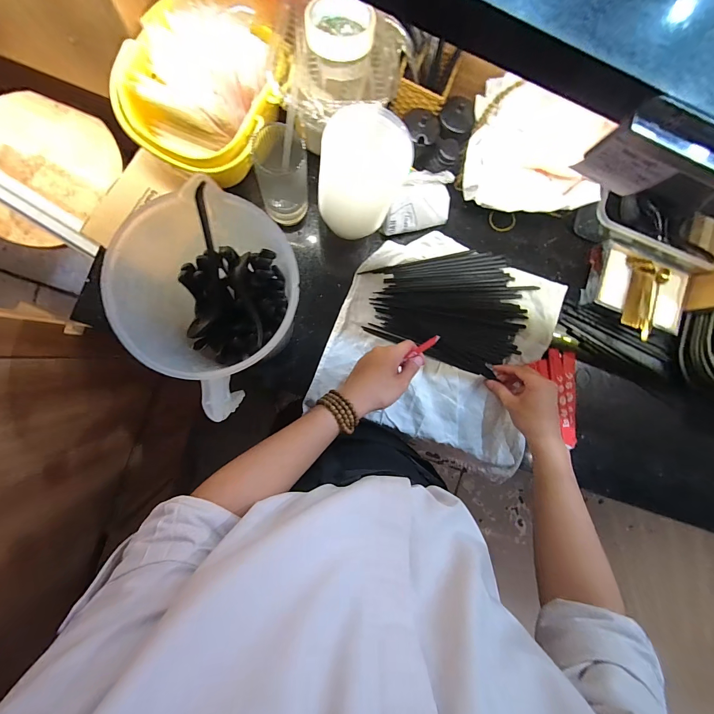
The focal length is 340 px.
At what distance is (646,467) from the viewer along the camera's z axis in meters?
0.639

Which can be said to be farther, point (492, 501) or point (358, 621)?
point (492, 501)

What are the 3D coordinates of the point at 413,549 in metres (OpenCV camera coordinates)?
(0.051, 0.173, 0.302)

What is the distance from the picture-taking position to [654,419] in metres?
0.639

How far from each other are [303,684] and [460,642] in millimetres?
113

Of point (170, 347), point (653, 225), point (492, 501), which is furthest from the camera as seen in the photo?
point (492, 501)

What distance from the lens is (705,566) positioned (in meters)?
1.400

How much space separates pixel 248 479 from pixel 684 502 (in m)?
0.828

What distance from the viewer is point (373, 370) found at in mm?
456

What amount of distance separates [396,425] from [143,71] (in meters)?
0.609

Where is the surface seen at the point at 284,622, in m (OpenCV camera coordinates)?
(-0.045, 0.163, 0.207)

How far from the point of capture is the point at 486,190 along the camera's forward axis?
55.1cm

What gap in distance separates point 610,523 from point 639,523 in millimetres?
114

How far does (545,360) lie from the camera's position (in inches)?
23.73

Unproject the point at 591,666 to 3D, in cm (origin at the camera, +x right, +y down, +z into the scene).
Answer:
(21.6, 28.5, 31.0)

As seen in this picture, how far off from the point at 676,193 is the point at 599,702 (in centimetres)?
80.2

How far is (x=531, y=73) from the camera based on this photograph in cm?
31.3

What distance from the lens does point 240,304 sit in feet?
1.360

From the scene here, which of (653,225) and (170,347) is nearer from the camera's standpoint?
(170,347)

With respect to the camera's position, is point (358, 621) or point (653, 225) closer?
point (358, 621)

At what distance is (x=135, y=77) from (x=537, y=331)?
70.3 cm

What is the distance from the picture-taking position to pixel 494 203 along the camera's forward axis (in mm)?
555

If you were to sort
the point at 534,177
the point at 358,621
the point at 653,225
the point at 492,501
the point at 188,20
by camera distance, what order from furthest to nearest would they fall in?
1. the point at 492,501
2. the point at 653,225
3. the point at 534,177
4. the point at 188,20
5. the point at 358,621
